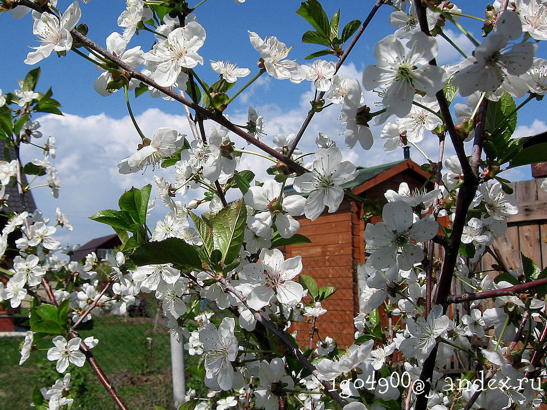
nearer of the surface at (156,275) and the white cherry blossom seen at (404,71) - The white cherry blossom seen at (404,71)
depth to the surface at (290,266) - 24.4 centimetres
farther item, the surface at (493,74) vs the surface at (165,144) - The surface at (165,144)
